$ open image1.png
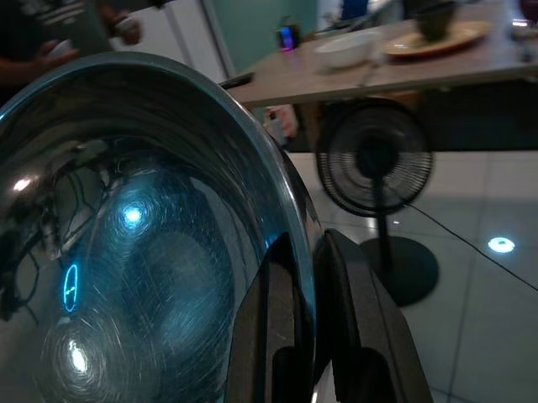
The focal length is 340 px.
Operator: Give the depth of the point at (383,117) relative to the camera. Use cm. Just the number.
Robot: 84.8
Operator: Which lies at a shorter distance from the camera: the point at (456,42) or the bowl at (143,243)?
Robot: bowl at (143,243)
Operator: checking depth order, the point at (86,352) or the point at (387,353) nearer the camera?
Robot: point at (387,353)
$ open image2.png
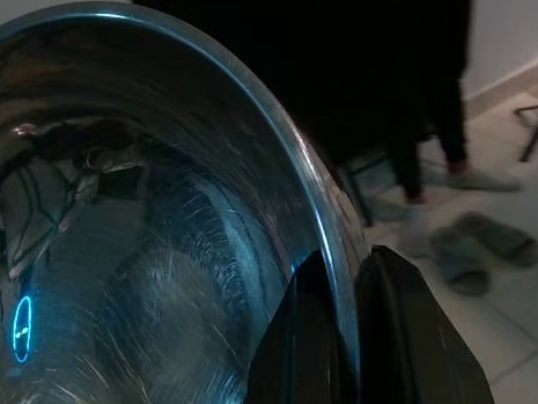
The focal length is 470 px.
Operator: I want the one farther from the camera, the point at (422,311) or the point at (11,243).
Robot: point at (11,243)
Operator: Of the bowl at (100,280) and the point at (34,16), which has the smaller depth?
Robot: point at (34,16)
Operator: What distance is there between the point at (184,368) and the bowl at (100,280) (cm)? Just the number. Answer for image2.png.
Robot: 3.9
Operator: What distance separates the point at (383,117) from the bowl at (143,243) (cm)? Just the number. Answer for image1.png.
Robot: 80.7
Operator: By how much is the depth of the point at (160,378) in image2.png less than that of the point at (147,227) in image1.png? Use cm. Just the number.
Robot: 2.4
